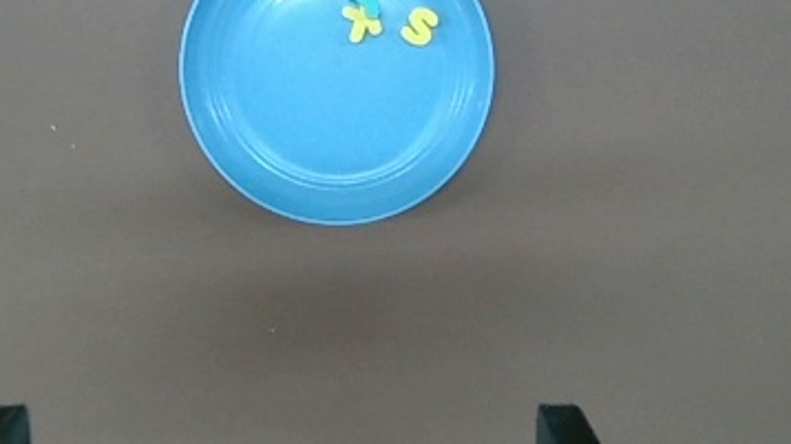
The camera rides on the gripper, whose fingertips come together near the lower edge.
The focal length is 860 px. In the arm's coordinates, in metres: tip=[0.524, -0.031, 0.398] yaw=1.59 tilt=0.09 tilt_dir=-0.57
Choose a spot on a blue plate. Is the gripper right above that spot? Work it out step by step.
Blue plate: at (330, 129)
Spot straight below the gripper: (357, 94)
Gap right in the picture ≈ -0.017 m
Gap up in the picture ≈ -0.023 m
Picture right, in the arm's axes = (cos(yaw), sin(yaw)) = (cos(1.59), sin(1.59)) = (-0.019, 1.000)
Picture up, in the arm's axes = (-sin(yaw), cos(yaw)) = (-1.000, -0.019)
Move = gap right × picture right + gap up × picture up = -0.017 × (-0.019, 1.000) + (-0.023) × (-1.000, -0.019) = (0.023, -0.017) m
Goal = tip + move = (0.524, -0.031) + (0.023, -0.017) = (0.547, -0.048) m
Length of the move = √(0.023² + (-0.017)²) = 0.029 m
Lined up (within 0.02 m)? 0.029 ≥ 0.02, so no
